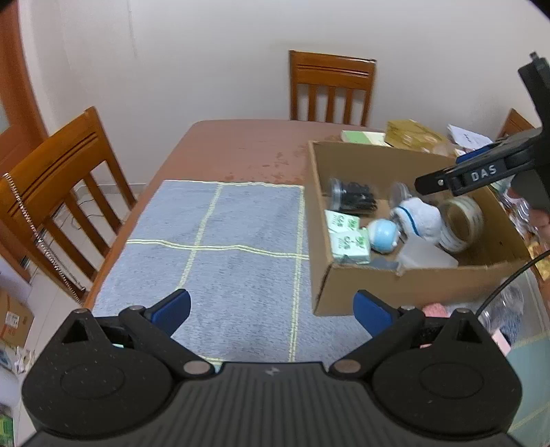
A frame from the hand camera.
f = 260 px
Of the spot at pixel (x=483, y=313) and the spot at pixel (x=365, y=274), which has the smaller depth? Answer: the spot at pixel (x=365, y=274)
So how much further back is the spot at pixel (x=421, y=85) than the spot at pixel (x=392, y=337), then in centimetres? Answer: 86.5 cm
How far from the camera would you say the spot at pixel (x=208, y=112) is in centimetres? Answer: 116.5 cm
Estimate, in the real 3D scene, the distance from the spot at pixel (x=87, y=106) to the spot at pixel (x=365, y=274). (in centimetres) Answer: 168.9 cm
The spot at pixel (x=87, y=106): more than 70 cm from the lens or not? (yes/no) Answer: yes
